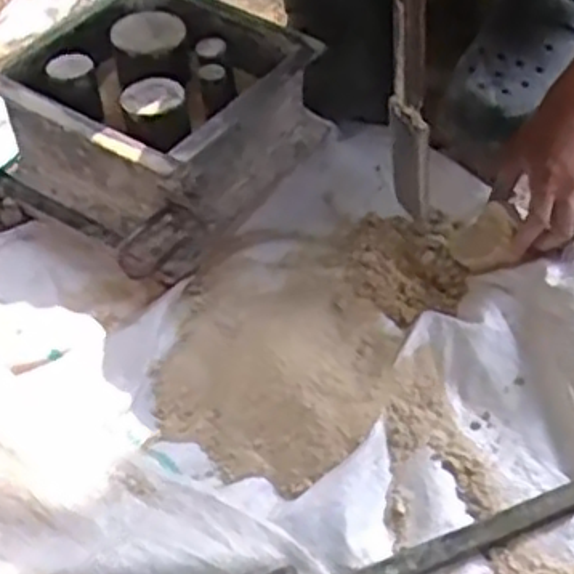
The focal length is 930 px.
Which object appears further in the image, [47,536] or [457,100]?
[457,100]

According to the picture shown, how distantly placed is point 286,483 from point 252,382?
0.085 m

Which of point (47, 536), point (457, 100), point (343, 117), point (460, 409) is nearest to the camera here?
point (47, 536)

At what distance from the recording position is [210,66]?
88.8 cm

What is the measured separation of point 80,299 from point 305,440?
263 mm

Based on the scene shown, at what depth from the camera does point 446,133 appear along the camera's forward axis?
0.926 meters

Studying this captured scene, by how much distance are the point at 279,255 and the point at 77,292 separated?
0.187 metres

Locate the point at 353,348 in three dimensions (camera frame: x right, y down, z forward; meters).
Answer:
(0.057, 0.053, 0.793)

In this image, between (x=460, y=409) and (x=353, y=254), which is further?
(x=353, y=254)

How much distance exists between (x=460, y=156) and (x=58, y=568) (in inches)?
21.18

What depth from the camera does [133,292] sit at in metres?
0.849

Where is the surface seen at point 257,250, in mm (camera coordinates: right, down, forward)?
(-28, -35, 892)

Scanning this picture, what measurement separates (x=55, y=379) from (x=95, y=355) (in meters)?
0.040

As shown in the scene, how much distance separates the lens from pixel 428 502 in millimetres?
704

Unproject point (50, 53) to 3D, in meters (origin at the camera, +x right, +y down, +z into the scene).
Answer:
(-0.227, -0.224, 0.907)

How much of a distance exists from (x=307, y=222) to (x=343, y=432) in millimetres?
265

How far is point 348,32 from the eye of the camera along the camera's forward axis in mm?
933

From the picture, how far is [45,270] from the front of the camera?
873 millimetres

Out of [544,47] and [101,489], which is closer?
[101,489]

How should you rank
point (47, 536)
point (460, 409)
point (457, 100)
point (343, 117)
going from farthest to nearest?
point (343, 117) → point (457, 100) → point (460, 409) → point (47, 536)

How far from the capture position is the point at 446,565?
65.9 cm

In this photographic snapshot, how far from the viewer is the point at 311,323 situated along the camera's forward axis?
2.644ft

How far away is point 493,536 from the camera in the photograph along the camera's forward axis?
0.676m
